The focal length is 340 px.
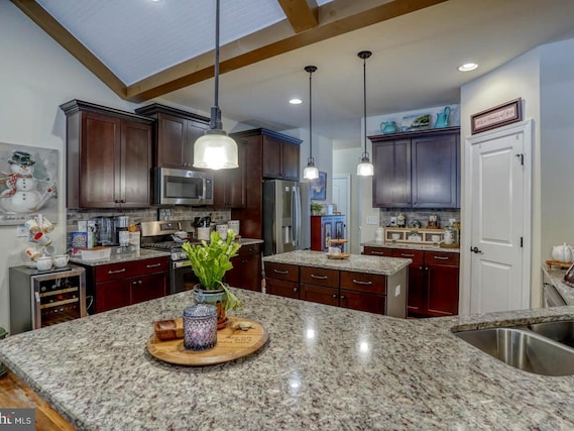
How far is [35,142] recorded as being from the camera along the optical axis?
3187 mm

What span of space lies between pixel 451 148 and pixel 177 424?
425cm

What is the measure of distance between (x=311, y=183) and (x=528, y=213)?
13.2ft

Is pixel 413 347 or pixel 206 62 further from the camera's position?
pixel 206 62

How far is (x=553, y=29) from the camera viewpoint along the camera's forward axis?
254cm

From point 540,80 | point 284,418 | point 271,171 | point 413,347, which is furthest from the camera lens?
point 271,171

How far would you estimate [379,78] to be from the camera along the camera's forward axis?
138 inches

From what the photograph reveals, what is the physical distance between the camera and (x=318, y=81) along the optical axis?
3.63m

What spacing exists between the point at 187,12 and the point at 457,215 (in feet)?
12.5

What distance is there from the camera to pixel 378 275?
258cm

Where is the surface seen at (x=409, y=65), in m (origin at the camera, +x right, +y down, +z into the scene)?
(1.15, -1.42, 3.19)

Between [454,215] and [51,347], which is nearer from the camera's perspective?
[51,347]

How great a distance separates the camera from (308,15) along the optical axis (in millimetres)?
2359

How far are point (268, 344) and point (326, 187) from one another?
5.74 m

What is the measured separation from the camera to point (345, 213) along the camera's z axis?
27.0ft

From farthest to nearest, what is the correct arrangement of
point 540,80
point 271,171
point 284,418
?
point 271,171
point 540,80
point 284,418

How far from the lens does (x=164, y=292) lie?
139 inches

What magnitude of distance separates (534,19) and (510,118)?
2.88ft

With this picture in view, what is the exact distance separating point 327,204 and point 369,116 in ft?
7.25

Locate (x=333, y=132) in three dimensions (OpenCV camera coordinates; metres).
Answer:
(0.86, -1.53, 6.27)

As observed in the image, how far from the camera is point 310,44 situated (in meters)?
2.73

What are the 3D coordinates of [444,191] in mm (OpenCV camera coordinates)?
(1961, -302, 4217)
